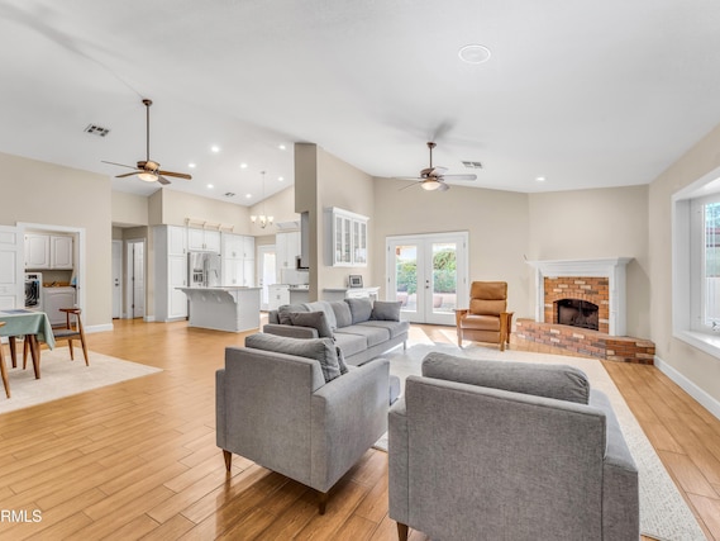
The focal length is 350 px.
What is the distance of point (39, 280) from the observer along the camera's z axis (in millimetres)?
6957

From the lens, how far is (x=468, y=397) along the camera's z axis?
138 centimetres

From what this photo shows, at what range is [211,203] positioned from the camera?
375 inches

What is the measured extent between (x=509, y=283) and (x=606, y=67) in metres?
5.07

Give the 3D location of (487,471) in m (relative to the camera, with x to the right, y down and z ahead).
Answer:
(0.48, 0.76, 1.34)

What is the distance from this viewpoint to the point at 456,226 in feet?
24.6

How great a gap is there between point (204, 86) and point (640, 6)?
13.5 feet

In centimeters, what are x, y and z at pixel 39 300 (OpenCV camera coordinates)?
(-638, 61, 695)

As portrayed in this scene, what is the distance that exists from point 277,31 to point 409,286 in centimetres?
602

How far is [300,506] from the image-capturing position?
187 cm

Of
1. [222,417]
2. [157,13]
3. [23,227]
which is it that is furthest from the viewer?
[23,227]

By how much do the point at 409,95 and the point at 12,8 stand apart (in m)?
3.72

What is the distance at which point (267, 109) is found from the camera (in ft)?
15.0

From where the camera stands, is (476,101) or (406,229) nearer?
(476,101)

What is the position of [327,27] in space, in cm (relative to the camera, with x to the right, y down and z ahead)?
(-25, -180, 261)

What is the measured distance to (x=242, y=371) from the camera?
204cm

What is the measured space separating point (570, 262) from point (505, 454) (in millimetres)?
5480

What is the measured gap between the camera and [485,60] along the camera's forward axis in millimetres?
2552

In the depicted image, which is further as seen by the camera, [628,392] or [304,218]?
[304,218]

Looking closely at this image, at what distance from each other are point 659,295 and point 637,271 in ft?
3.35

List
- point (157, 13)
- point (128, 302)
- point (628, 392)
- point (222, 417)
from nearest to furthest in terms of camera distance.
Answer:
point (222, 417) → point (157, 13) → point (628, 392) → point (128, 302)

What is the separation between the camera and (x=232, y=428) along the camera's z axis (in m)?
2.10

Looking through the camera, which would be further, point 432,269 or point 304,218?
point 432,269
